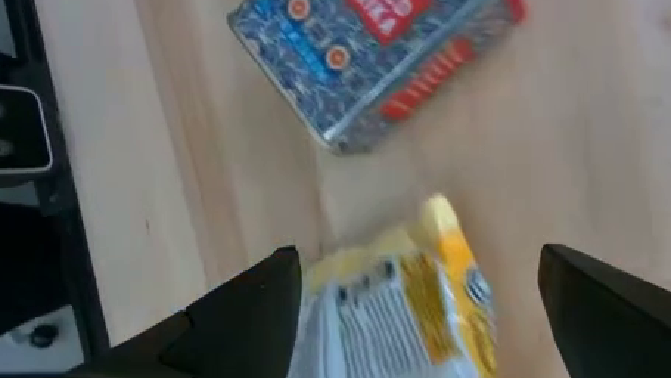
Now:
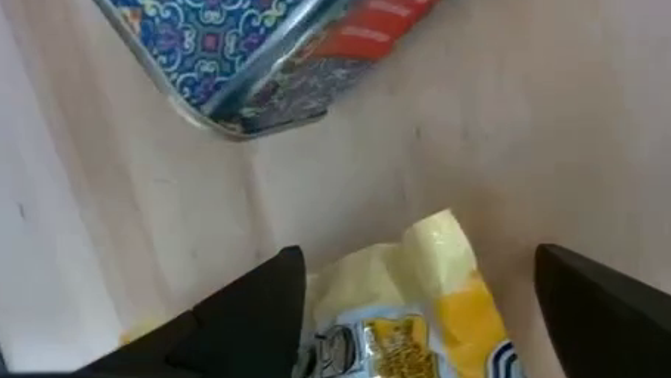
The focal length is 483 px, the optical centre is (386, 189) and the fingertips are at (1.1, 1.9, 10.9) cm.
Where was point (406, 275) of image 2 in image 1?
[418, 235]
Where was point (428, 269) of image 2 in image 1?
[432, 227]
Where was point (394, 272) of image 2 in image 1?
[411, 234]
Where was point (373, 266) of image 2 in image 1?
[400, 232]
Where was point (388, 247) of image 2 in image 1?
[407, 223]
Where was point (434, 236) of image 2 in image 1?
[435, 210]
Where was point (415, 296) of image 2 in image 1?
[424, 244]
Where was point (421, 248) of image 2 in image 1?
[428, 216]
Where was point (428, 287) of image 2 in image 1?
[432, 236]
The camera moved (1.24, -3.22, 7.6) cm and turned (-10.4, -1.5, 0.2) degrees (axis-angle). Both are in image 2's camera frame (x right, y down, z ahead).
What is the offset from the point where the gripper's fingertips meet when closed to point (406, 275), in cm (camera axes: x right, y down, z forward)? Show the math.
In image 1: (418, 235)
Lens distortion: small
With the camera's turn undone = (418, 235) rotated by (10.4, 1.5, -0.2) degrees = (431, 147)
Shift in y = 147 - 275 = -128 px
Pixels from centre = 147 - 189 = -42 px
Depth = (focal length * move down - pixels from centre * move ahead) / shift = (483 * (-3.22) - (-42) * 7.6) / (-128) = (-1555.26 - (-319.2)) / (-128) = -1236.06 / (-128) = 9.7 cm
Right of the camera = (x - centre x) * depth / focal length = (406 - 386) * 9.7 / 483 = 0.4 cm
Down from the camera = (y - centre y) * depth / focal length = (275 - 189) * 9.7 / 483 = 1.7 cm
From the fingertips = (right, down, depth) - fingertips = (0.4, 1.7, 9.7) - (1.1, 1.9, 10.9) = (-0.7, -0.2, -1.2) cm
Between the fingers? yes
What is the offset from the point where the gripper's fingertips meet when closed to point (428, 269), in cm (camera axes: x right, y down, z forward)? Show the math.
In image 1: (432, 227)
Lens distortion: small
With the camera's turn undone = (432, 227) rotated by (10.4, 1.5, -0.2) degrees = (445, 139)
Shift in y = 139 - 269 = -130 px
Pixels from centre = 139 - 189 = -50 px
Depth = (focal length * move down - pixels from centre * move ahead) / shift = (483 * (-3.22) - (-50) * 7.6) / (-130) = (-1555.26 - (-380)) / (-130) = -1175.26 / (-130) = 9.0 cm
Right of the camera = (x - centre x) * depth / focal length = (428 - 386) * 9.0 / 483 = 0.8 cm
Down from the camera = (y - centre y) * depth / focal length = (269 - 189) * 9.0 / 483 = 1.5 cm
From the fingertips = (right, down, depth) - fingertips = (0.8, 1.5, 9.0) - (1.1, 1.9, 10.9) = (-0.3, -0.4, -1.9) cm
Between the fingers? yes
